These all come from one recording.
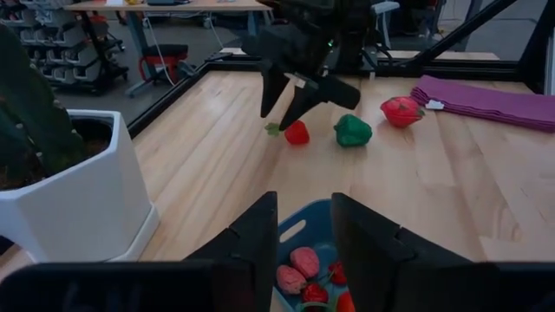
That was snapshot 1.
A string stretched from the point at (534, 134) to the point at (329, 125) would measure 325 millimetres.
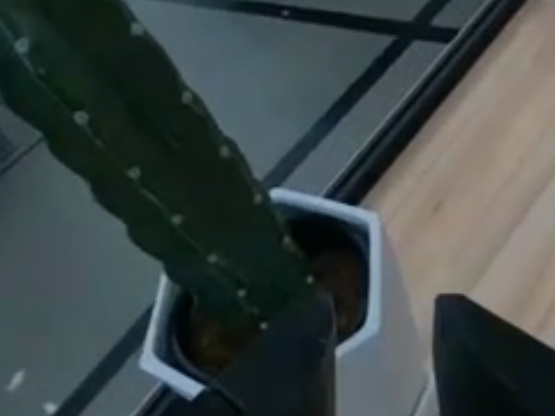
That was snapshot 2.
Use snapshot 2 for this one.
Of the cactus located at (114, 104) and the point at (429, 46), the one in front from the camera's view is the cactus located at (114, 104).
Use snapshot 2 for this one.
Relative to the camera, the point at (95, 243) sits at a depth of 2154 millimetres.
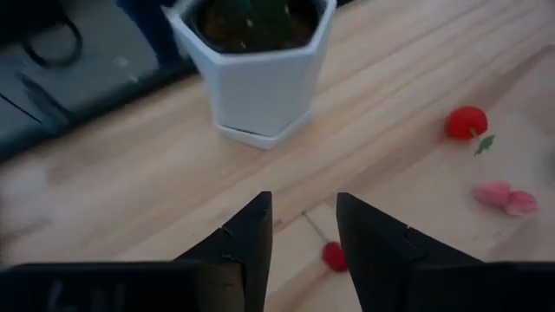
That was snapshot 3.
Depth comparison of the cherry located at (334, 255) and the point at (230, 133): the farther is the point at (230, 133).
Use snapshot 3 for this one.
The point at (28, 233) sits 290 millimetres from the camera.
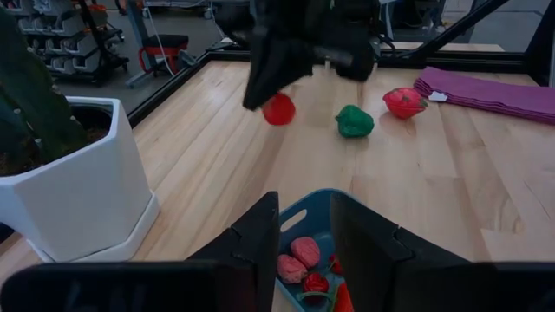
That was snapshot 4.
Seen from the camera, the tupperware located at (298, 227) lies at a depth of 279 millimetres.
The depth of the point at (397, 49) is 665 millimetres.
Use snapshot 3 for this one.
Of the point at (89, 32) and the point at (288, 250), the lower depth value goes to the point at (288, 250).
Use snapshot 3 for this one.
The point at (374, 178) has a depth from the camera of 310 millimetres.
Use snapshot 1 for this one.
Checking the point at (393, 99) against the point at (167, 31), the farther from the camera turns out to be the point at (167, 31).
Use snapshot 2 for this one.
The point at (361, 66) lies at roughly 2217 millimetres from the camera.
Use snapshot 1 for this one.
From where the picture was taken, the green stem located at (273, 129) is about 456 millimetres away.
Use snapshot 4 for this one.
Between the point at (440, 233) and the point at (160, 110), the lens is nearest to the point at (440, 233).
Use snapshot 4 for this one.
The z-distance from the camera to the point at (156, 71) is 2772 millimetres.
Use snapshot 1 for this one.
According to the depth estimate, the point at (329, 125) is 499 millimetres from the camera.
